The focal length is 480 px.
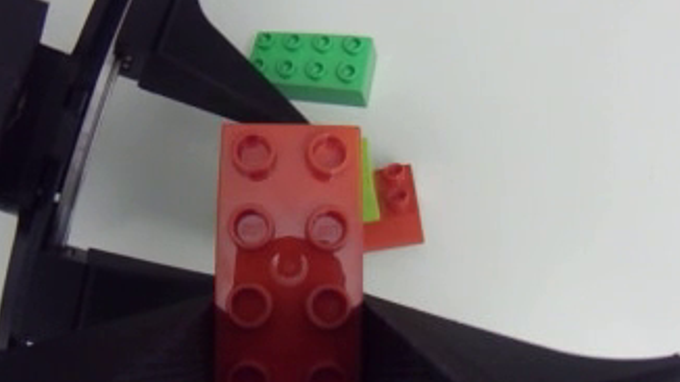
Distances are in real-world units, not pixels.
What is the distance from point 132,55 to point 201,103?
31 mm

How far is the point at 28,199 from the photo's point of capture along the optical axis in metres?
0.11

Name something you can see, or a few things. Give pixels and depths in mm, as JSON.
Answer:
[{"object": "small red brick", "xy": [399, 207], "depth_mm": 201}]

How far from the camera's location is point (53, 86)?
0.379ft

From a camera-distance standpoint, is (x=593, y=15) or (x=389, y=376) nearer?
(x=389, y=376)

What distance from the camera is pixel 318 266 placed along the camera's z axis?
0.10 metres

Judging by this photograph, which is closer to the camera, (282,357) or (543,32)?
(282,357)

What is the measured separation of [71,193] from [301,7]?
0.598 ft

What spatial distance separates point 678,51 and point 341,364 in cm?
25.7

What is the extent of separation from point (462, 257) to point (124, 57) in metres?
0.16

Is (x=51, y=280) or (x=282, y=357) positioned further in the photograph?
(x=51, y=280)

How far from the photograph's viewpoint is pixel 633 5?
0.23m

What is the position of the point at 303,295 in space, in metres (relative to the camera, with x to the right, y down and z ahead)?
(-0.007, 0.021, 0.095)

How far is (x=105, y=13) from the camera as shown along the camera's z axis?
0.452 feet

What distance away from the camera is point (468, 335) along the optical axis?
68mm

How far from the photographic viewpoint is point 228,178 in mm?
99

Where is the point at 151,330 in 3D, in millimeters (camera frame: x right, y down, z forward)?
(-29, 22, 69)

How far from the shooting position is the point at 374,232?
0.20m
